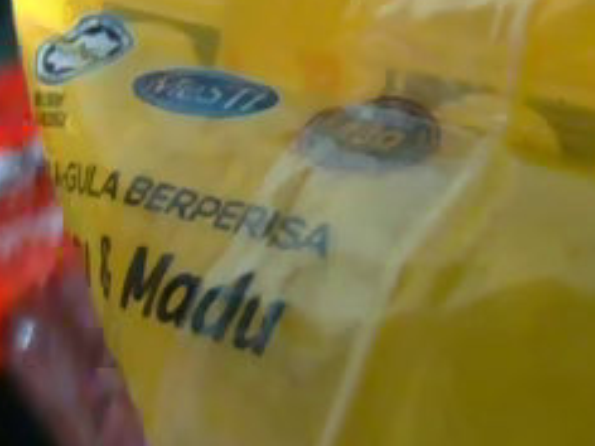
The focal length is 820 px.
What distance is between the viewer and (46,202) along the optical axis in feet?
0.74

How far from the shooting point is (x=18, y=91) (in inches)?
9.45

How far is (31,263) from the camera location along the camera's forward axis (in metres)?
0.21

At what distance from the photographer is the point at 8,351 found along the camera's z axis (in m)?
0.21

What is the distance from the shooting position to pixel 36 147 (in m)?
0.24
